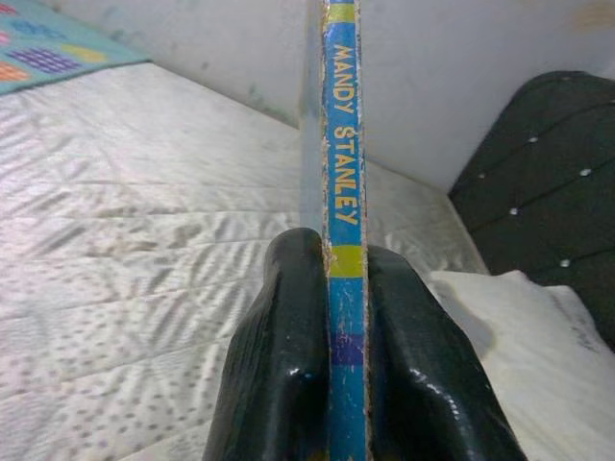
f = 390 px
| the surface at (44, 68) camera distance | 1011 mm. |
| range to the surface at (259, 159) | 1103 mm. |
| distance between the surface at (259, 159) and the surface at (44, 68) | 598 mm. |
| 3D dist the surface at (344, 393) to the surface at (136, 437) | 439 mm. |
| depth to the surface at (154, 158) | 877 mm. |
